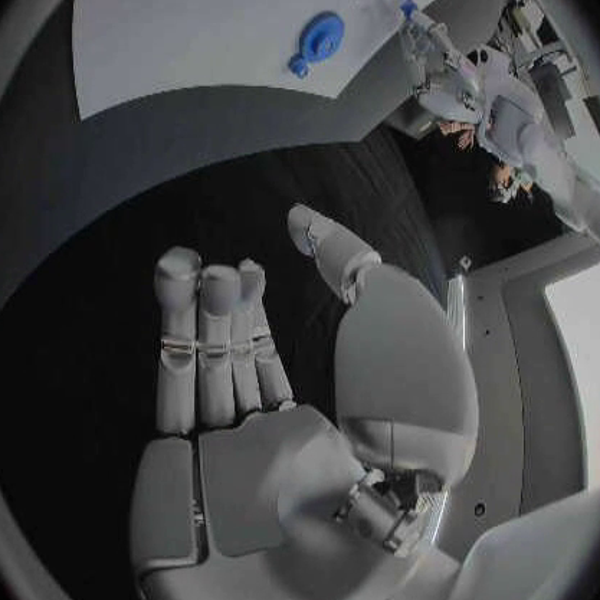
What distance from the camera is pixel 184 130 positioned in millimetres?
175

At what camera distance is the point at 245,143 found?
0.29m

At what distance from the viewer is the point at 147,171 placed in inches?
7.14

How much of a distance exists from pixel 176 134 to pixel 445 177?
3511 millimetres

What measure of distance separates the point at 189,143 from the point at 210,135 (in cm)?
3.4

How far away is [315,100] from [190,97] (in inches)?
9.58

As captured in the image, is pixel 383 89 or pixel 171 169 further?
pixel 383 89

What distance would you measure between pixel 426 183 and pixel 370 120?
8.917 feet

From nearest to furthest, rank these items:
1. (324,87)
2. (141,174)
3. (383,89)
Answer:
(141,174)
(324,87)
(383,89)

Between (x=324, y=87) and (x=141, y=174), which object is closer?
(x=141, y=174)

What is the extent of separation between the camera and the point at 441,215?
2.51 m

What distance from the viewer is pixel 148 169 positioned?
0.589ft

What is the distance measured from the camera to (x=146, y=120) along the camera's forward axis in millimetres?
124

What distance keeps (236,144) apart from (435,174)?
10.862 feet

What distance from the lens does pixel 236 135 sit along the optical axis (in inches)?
10.13

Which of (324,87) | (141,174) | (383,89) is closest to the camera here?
(141,174)

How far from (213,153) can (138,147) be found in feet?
0.43

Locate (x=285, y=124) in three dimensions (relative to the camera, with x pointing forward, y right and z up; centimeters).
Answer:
(31.5, -2.7, 27.1)

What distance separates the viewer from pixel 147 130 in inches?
5.30

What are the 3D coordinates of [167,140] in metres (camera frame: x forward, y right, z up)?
(0.168, -0.157, 0.153)

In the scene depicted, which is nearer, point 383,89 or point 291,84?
point 291,84

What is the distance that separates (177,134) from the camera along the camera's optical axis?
0.17m

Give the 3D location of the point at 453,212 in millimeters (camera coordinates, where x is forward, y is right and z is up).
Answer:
(2423, 2481, 1117)
